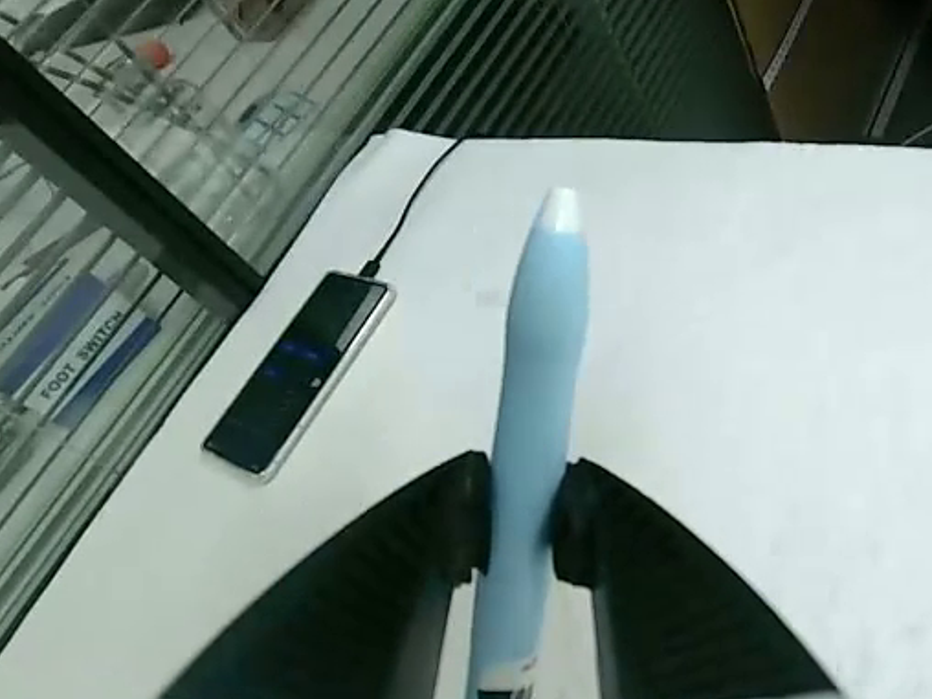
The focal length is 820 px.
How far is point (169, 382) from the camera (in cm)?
73.3
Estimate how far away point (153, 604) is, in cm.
54.9
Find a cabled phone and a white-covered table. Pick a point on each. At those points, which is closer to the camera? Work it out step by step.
Cabled phone: at (301, 373), depth ≈ 61.1 cm
White-covered table: at (874, 325), depth ≈ 43.8 cm
Depths: 43.8 < 61.1
Closer: white-covered table
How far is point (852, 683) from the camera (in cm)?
34.7
